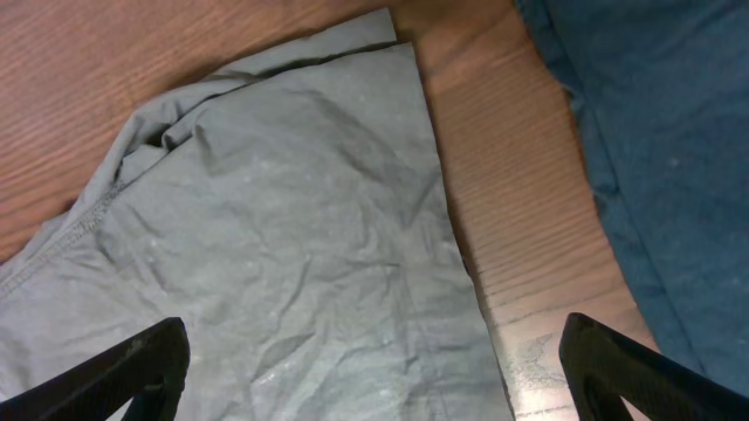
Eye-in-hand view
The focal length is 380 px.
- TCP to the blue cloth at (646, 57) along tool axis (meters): 0.16
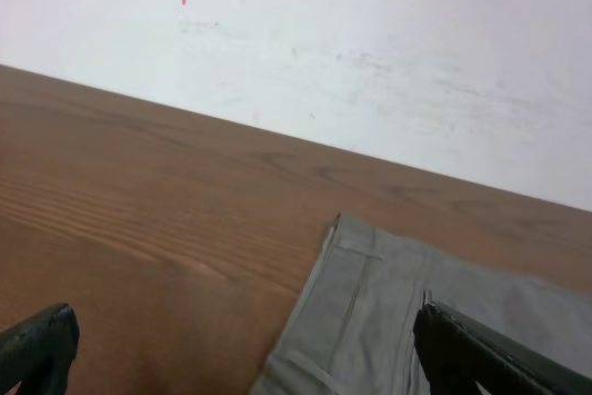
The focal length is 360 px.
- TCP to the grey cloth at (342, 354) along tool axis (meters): 0.12
